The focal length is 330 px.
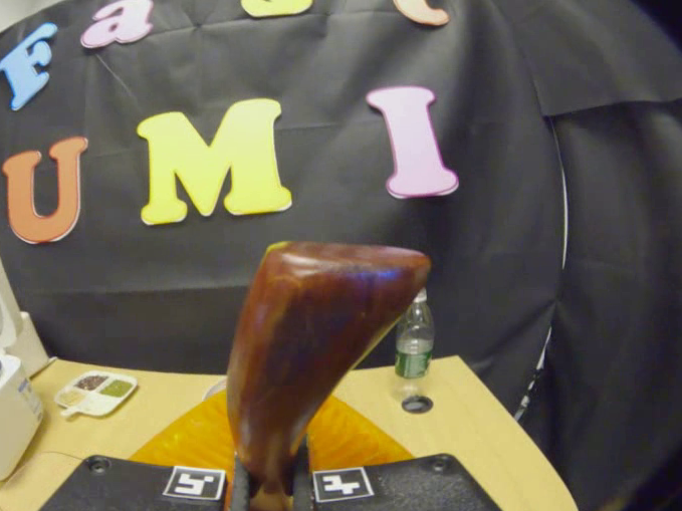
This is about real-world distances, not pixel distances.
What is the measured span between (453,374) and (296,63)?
85.9 cm

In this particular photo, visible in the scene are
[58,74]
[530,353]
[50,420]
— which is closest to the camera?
[50,420]

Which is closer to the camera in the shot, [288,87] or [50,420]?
[50,420]

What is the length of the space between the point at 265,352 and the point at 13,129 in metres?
1.04

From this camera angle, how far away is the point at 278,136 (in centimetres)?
66.6

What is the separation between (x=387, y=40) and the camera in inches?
25.66

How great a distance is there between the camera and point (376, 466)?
0.07 m

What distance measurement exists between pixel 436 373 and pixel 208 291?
53.4 centimetres

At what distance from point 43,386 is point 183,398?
14.56 inches

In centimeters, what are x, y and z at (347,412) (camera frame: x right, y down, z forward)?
(0.5, 6.8, 11.1)

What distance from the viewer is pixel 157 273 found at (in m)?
0.64

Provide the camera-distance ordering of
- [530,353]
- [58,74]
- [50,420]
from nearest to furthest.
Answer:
1. [50,420]
2. [58,74]
3. [530,353]

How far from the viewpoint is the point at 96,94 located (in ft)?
1.80

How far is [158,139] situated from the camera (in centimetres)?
61.9

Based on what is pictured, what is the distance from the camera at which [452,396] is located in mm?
517

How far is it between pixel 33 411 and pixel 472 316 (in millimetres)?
975

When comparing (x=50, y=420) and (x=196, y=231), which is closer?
(x=50, y=420)

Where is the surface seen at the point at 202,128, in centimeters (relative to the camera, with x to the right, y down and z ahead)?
(-30.6, -34.1, 64.1)

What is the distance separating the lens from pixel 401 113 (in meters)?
0.67

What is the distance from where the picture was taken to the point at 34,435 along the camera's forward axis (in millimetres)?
276

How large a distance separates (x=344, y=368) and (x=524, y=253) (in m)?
0.85

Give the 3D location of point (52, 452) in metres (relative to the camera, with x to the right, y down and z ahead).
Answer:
(-0.436, 0.378, 0.259)

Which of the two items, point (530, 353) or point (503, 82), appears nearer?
point (503, 82)
